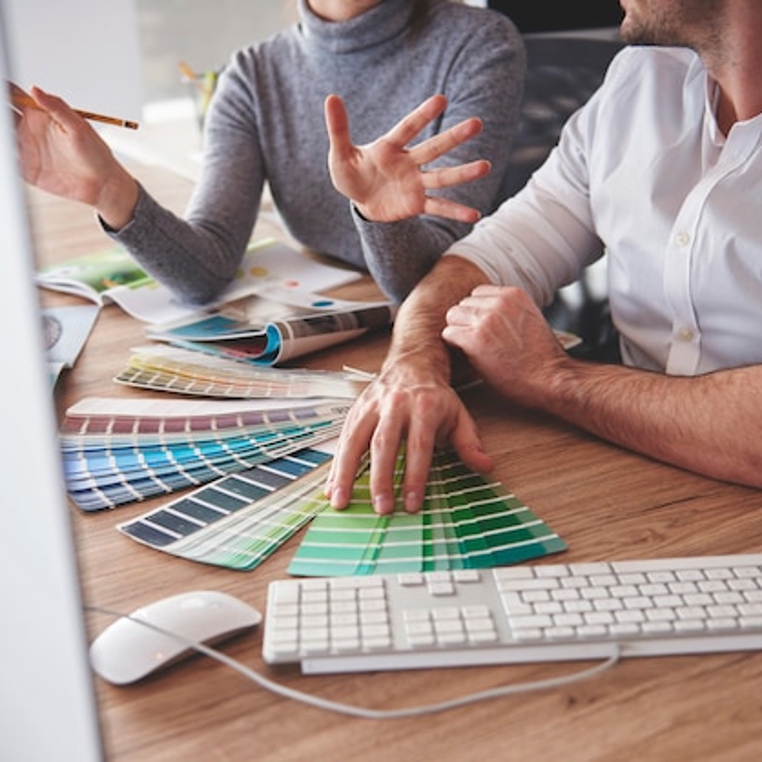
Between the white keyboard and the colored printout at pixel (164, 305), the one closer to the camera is the white keyboard.
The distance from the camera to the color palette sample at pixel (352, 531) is 109 centimeters.
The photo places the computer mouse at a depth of 95 centimeters.
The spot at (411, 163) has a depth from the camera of 145 centimeters.
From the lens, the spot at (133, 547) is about 108 centimeters away.
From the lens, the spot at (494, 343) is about 131 centimeters away.
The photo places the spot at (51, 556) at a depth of 70 centimeters.
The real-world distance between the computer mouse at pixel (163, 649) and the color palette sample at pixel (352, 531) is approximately 18 centimeters.
